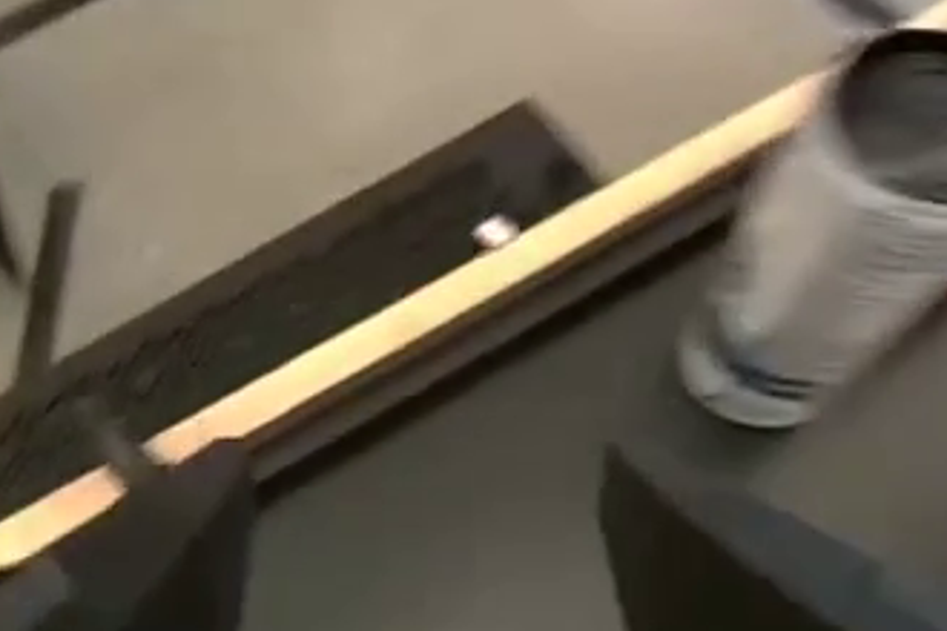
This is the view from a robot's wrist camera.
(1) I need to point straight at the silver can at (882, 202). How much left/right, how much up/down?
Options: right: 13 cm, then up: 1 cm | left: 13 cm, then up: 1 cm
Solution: right: 13 cm, then up: 1 cm
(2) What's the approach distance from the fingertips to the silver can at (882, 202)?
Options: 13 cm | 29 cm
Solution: 13 cm
